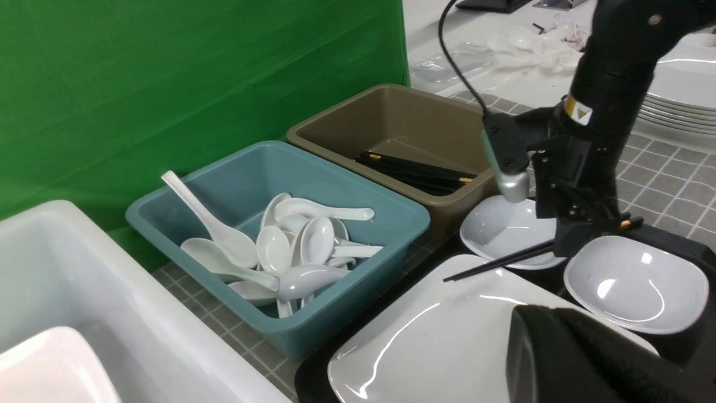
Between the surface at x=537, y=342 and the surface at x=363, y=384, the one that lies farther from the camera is the surface at x=363, y=384.
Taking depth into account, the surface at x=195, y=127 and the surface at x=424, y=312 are 36.4 centimetres apart.
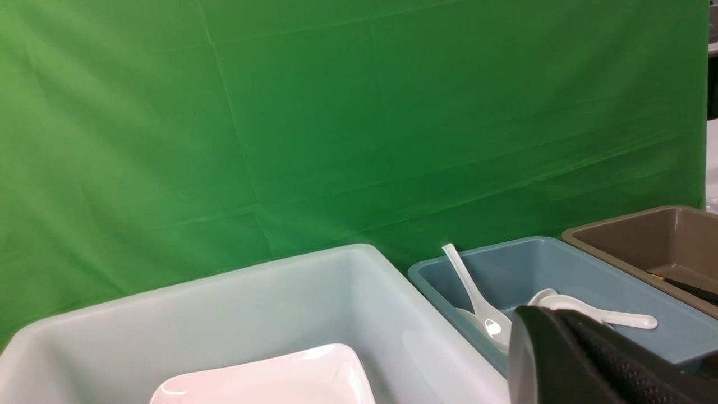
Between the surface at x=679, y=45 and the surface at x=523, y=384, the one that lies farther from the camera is the surface at x=679, y=45.
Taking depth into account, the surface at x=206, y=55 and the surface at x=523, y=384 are 53.2 centimetres apart.
